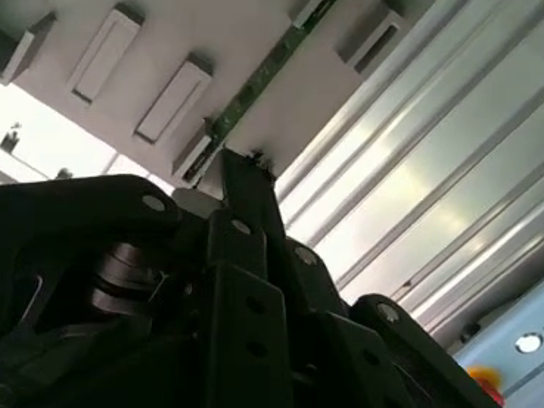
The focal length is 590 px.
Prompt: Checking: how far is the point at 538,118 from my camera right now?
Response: approximately 37.1cm

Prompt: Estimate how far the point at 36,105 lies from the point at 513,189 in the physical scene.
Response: approximately 30.4cm

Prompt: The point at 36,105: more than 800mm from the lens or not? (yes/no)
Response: no

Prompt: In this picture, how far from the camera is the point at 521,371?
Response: approximately 41.7cm

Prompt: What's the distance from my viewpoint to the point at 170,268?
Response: approximately 11.0cm

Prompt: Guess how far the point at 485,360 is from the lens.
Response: approximately 40.9cm

